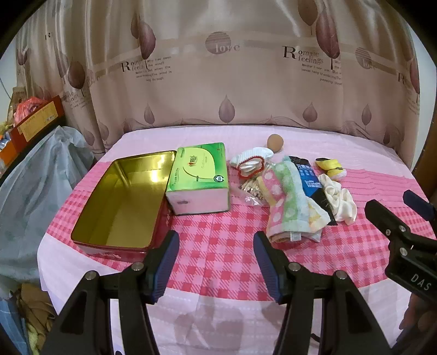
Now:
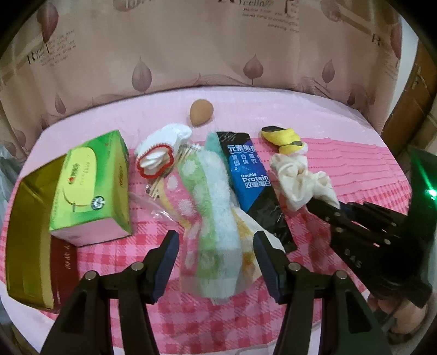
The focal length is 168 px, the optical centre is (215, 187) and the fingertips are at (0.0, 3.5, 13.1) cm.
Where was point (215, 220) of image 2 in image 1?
[295, 192]
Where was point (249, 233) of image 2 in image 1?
[311, 207]
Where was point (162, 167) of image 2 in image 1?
[254, 172]
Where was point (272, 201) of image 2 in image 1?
[323, 200]
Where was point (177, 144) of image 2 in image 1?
[265, 159]
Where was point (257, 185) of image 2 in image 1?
[314, 186]
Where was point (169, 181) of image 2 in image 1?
[266, 175]
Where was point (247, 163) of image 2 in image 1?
[308, 175]
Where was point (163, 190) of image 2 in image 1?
[261, 180]
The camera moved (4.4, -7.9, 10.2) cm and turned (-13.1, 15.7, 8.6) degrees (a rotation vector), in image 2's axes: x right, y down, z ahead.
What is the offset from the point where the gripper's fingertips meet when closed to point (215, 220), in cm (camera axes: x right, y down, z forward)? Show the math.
In image 1: (295, 192)
Lens distortion: small
Without the rotation = (295, 192) rotated by (13.1, -15.7, -8.6) degrees = (242, 146)
Parallax in y = 146 - 220 = -74 px
Pixels from centre = 146 - 187 = -41 px
Depth = (focal length * move down - pixels from centre * move ahead) / parallax = (168 * (-7.9) - (-41) * 10.2) / (-74) = (-1327.2 - (-418.2)) / (-74) = -909 / (-74) = 12.3 cm
Right of the camera = (x - centre x) * depth / focal length = (215 - 215) * 12.3 / 168 = 0.0 cm
Down from the camera = (y - centre y) * depth / focal length = (220 - 187) * 12.3 / 168 = 2.4 cm
From the fingertips = (right, down, depth) - fingertips = (0.0, 2.4, 12.3) - (0.0, 3.5, 13.1) = (0.0, -1.1, -0.8) cm
If I closed now, would that point be between the fingertips? maybe
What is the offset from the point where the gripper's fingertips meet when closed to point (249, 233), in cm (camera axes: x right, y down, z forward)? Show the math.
In image 1: (311, 207)
Lens distortion: large, but it has little effect on this depth
Without the rotation = (311, 207) rotated by (13.1, -15.7, -8.6) degrees = (256, 158)
Parallax in y = 158 - 233 = -75 px
Pixels from centre = 158 - 187 = -29 px
Depth = (focal length * move down - pixels from centre * move ahead) / parallax = (168 * (-7.9) - (-29) * 10.2) / (-75) = (-1327.2 - (-295.8)) / (-75) = -1031.4 / (-75) = 13.8 cm
Right of the camera: about 2.9 cm
Down from the camera: about 3.9 cm
From the fingertips = (right, down, depth) - fingertips = (2.9, 3.9, 13.8) - (0.0, 3.5, 13.1) = (2.9, 0.4, 0.7) cm
If I closed now, would that point be between the fingertips? maybe
